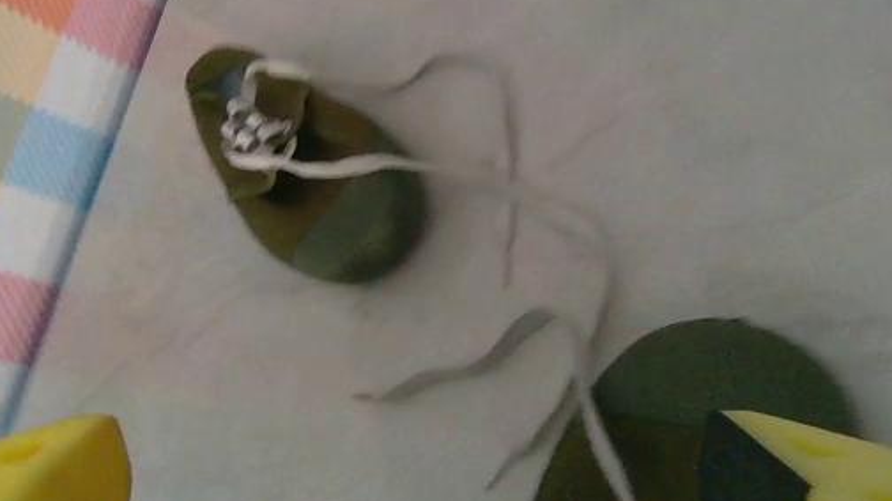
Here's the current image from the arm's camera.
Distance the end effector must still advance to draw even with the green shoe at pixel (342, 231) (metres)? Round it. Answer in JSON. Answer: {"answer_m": 0.25}
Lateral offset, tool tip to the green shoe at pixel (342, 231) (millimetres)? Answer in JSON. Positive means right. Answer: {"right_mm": -34}
